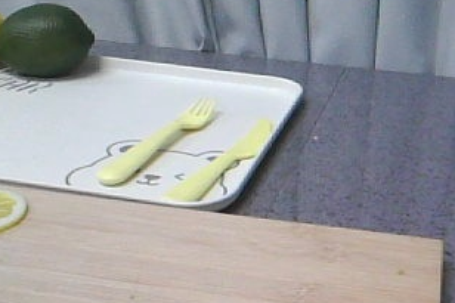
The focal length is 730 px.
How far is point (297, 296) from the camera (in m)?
0.387
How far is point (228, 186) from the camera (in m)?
0.516
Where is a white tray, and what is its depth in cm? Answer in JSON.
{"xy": [2, 126], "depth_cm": 59.7}
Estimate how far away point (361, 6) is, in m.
0.760
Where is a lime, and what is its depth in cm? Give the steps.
Pixel: (45, 39)
Endpoints: (44, 3), (44, 76)
Size in the image = 76 - 3 = 73 px
Real size: about 6.6 cm
Distance = focal length * real size / size in the image = 730 * 6.6 / 73 = 66.0 cm
